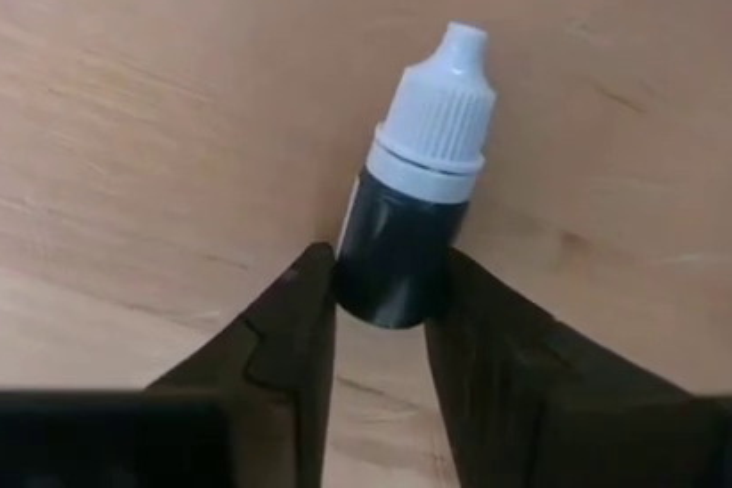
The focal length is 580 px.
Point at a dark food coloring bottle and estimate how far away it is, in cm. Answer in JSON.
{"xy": [410, 196], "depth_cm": 9.2}
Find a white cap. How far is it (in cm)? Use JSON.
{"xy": [433, 129], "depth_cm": 9.0}
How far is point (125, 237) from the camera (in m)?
0.114
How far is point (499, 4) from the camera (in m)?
0.101
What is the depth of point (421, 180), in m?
0.092
